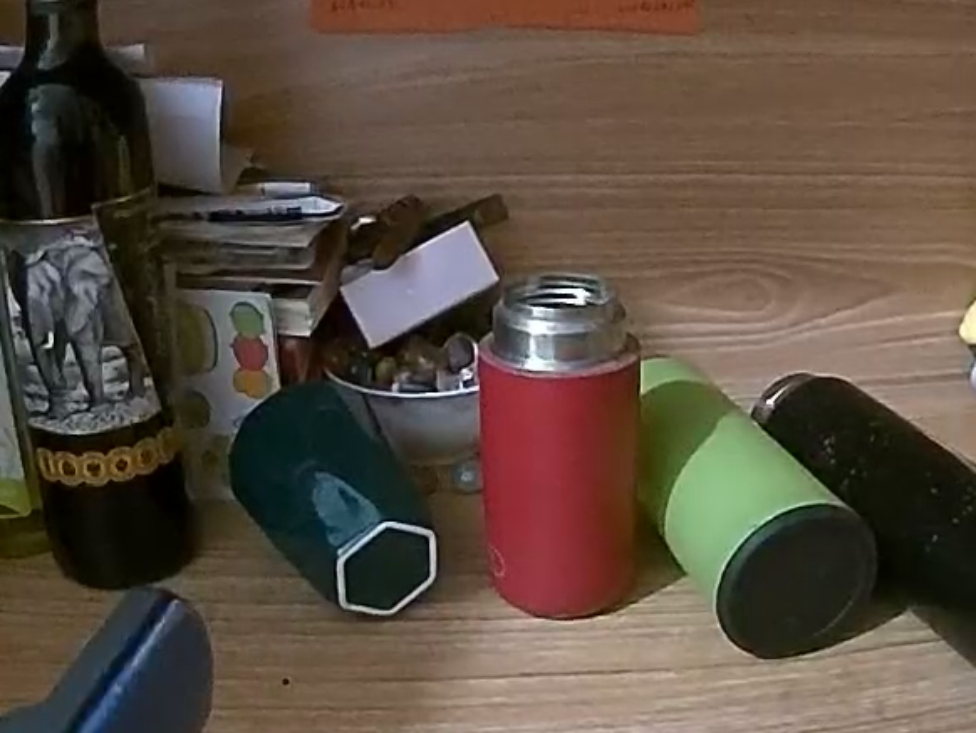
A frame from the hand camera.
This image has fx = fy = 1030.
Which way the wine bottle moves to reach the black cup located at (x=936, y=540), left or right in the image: right.
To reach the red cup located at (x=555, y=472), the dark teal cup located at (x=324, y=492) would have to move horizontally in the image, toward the right.
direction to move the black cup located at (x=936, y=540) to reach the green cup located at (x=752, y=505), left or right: left
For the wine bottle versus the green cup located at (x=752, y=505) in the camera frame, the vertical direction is up.
